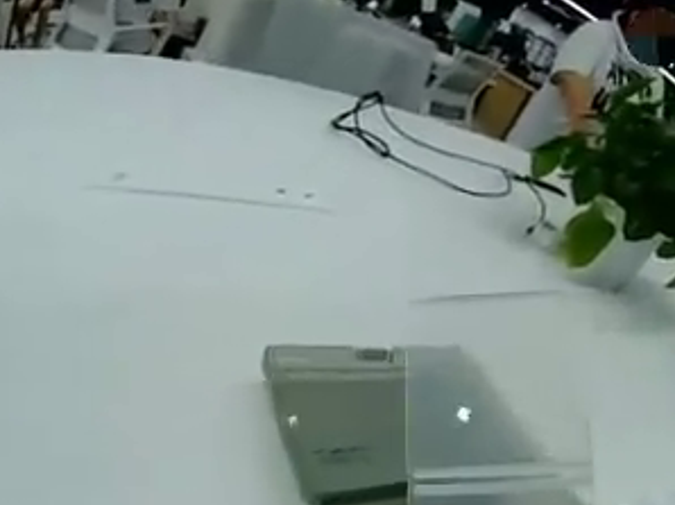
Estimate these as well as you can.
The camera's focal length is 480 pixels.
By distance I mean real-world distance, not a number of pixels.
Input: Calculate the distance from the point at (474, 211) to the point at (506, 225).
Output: 5.5 cm
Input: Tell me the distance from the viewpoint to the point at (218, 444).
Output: 26.6 cm
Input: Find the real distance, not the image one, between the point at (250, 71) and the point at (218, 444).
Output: 95.8 cm
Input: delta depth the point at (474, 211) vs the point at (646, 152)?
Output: 16.2 cm
